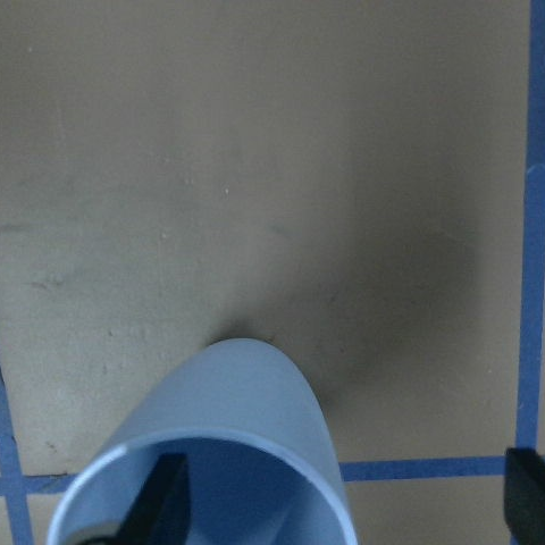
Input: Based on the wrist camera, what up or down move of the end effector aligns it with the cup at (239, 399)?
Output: up by 2.0 centimetres
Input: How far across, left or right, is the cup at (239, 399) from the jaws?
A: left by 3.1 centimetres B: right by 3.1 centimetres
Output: A
